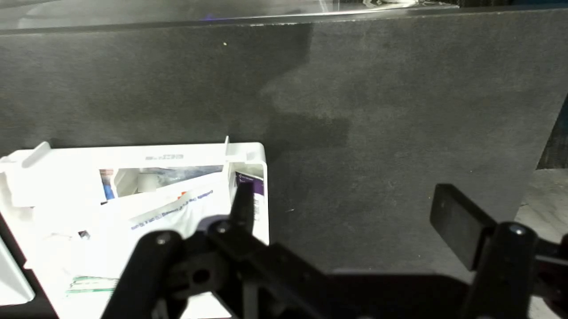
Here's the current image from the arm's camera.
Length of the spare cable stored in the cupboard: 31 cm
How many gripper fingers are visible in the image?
Two fingers.
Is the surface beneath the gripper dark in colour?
Yes, it is.
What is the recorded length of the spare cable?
The spare cable is recorded as 31 cm long.
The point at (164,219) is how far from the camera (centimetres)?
27.9
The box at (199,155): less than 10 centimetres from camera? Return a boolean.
false
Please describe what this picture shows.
A black two-fingered gripper is positioned above a dark surface, beside an open white container holding packets and other items.
